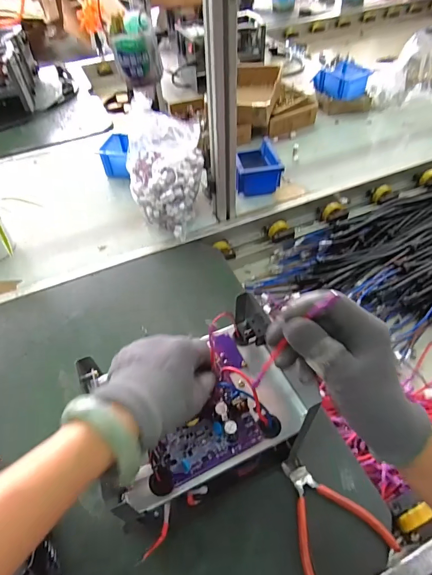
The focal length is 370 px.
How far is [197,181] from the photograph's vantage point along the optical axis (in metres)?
0.75

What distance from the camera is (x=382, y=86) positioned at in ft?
3.60

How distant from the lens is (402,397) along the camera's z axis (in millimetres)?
290

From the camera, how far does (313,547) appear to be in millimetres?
424

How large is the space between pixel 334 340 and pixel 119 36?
1.484 ft

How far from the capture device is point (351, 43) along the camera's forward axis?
1734mm

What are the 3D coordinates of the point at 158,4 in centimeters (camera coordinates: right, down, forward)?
(-22.4, -110.5, 142.7)

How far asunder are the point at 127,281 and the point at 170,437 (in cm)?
39.5

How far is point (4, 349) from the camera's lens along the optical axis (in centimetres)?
61.3

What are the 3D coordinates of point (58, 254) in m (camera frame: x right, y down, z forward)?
(-0.324, -0.068, 0.756)

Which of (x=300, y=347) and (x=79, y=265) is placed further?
(x=79, y=265)

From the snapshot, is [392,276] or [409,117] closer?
[392,276]

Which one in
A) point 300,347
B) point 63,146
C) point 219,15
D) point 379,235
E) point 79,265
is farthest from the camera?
point 63,146

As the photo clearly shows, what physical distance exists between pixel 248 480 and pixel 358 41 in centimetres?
201.0

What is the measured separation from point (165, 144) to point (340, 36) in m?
1.52

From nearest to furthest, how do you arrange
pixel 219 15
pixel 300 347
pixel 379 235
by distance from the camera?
1. pixel 300 347
2. pixel 219 15
3. pixel 379 235

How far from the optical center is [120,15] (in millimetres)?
477

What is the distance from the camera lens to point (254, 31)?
4.220 ft

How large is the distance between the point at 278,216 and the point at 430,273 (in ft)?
1.09

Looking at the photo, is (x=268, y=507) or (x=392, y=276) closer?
(x=268, y=507)

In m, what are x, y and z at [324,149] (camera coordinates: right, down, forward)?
(0.291, -0.371, 0.987)

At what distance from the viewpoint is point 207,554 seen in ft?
1.40

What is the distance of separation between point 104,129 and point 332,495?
42.51 inches
